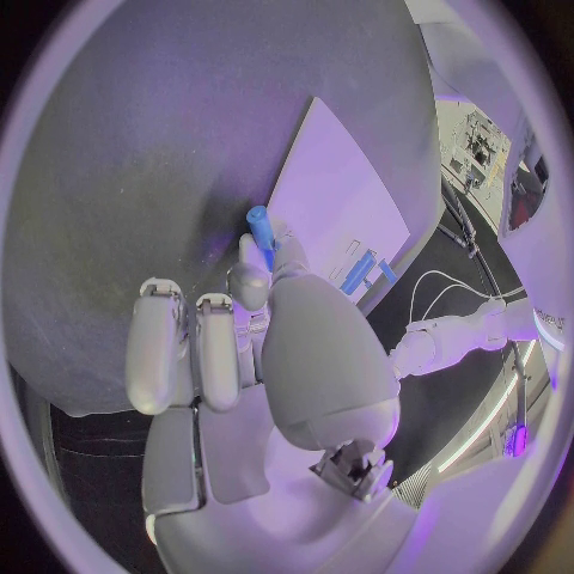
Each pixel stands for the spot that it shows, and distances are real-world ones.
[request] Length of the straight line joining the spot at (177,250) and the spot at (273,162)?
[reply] 0.084 m
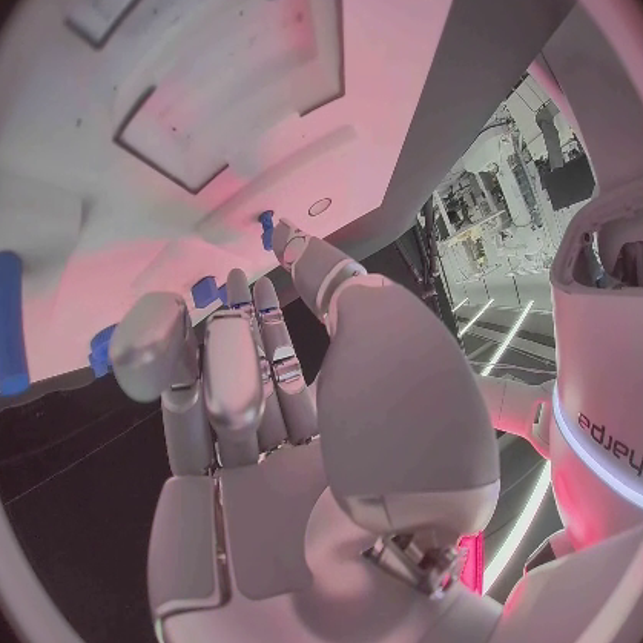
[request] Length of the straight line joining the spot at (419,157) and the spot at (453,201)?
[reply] 3.486 m
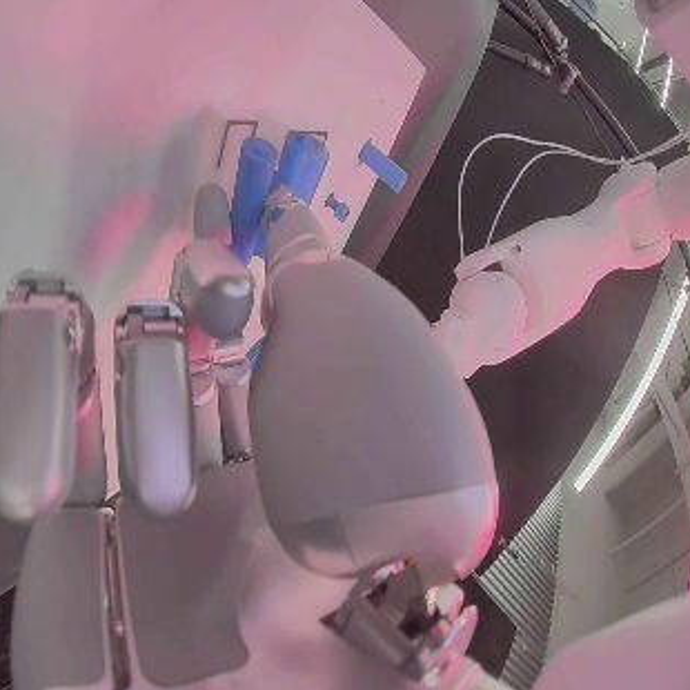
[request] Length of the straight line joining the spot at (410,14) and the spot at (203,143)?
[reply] 0.205 m
